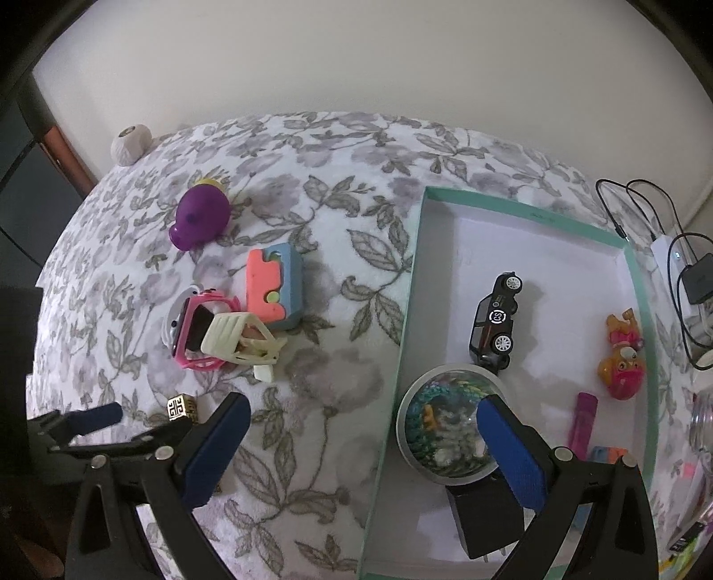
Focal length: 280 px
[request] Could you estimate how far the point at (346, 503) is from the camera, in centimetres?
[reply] 14.6 centimetres.
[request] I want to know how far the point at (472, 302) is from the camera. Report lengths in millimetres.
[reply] 192 millimetres.
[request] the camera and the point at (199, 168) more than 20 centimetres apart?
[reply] Yes.
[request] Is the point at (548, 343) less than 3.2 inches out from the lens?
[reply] No.
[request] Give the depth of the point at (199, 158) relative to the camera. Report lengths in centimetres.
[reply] 33.3 centimetres.
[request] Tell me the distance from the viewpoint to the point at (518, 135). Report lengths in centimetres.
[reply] 29.2 centimetres.
